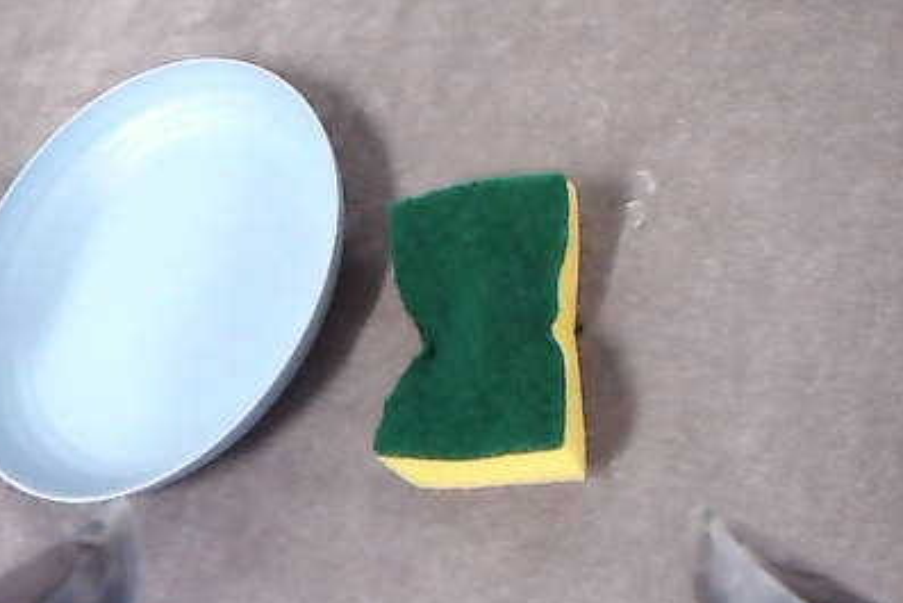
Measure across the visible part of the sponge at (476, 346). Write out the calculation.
Real size ≈ 10.3 cm
Endpoints: (471, 183), (482, 485)
Apparent size = √((482 − 471)² + (485 − 183)²) = 302 px
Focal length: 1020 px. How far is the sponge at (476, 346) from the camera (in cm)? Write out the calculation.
Distance from the camera = focal length × real size ÷ apparent size = 1020 × 10.3 ÷ 302 = 34.8 cm
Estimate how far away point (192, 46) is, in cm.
50.2
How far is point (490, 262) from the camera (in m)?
0.343
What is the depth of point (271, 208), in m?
0.431
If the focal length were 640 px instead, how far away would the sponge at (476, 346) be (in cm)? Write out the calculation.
Distance from the camera = focal length × real size ÷ apparent size = 640 × 10.3 ÷ 302 = 21.8 cm
